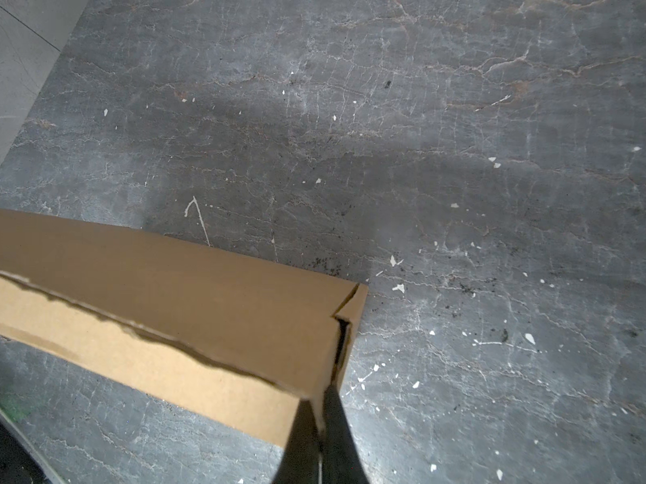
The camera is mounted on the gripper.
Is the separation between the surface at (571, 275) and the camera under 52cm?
Yes.
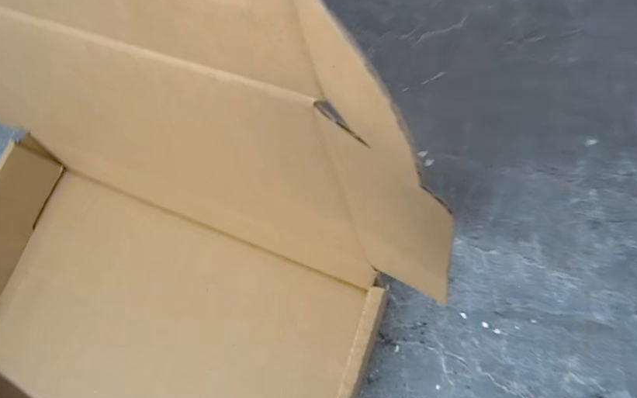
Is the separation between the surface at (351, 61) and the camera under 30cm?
Yes.
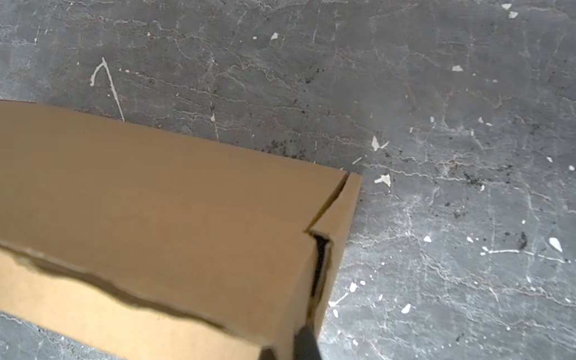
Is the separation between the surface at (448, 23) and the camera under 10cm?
No.
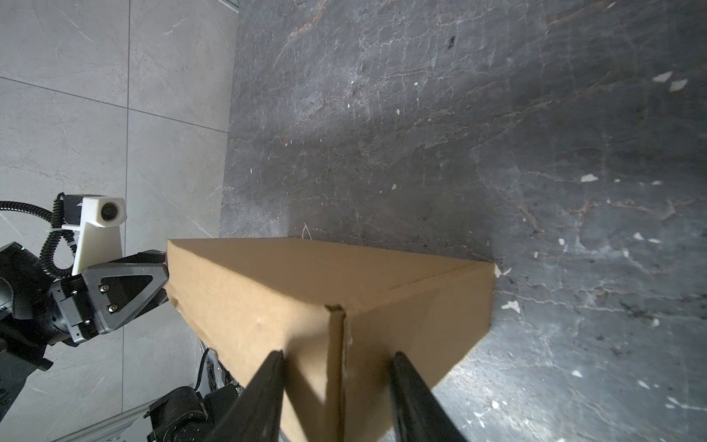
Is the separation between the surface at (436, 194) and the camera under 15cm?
No.
